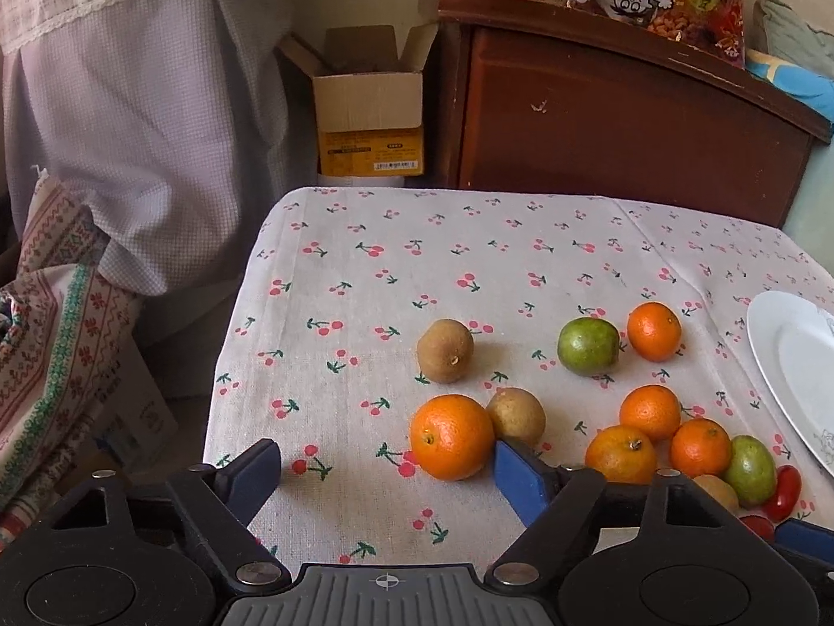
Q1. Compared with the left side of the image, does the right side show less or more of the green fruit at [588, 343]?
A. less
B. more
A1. B

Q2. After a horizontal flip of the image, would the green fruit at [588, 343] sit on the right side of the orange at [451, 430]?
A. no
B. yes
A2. A

